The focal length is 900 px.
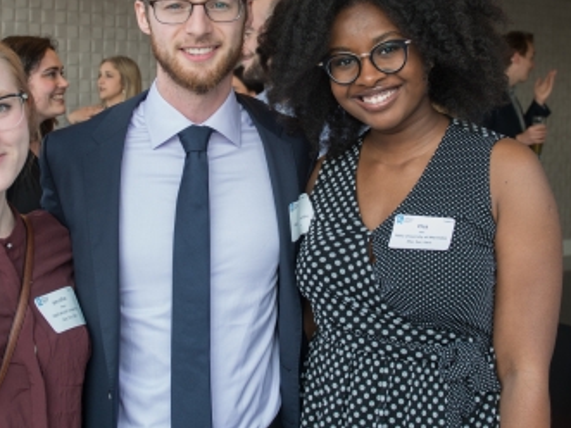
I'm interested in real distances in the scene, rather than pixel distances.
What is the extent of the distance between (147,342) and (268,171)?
0.45m

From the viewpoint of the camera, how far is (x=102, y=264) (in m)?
1.75

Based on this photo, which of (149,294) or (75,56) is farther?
(75,56)

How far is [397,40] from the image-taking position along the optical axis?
1739 millimetres

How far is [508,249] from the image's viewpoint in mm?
1645

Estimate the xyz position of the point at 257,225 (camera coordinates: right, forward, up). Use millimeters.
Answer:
(-58, 1866, -23)

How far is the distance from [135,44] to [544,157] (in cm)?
521

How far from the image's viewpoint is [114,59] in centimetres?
572

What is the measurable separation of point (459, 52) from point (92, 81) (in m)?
5.53

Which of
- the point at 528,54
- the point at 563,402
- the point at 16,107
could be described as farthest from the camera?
the point at 528,54

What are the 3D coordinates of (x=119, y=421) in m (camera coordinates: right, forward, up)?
(-0.34, 1.81, -0.42)

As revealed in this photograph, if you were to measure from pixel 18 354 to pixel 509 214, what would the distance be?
90cm

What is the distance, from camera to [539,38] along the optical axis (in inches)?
405

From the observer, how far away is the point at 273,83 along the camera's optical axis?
1.99 m

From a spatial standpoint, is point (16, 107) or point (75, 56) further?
point (75, 56)

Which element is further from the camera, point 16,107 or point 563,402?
point 563,402

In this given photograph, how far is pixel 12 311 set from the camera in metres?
1.57

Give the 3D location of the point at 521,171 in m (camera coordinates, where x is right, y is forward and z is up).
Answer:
(0.42, 1.65, 0.08)

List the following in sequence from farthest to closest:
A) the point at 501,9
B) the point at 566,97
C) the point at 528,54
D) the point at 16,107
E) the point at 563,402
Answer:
the point at 566,97, the point at 528,54, the point at 563,402, the point at 501,9, the point at 16,107

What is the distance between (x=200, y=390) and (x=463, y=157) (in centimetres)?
67

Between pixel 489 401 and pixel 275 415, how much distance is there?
45 centimetres

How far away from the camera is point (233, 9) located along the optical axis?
1827 millimetres

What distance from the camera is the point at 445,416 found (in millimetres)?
1671
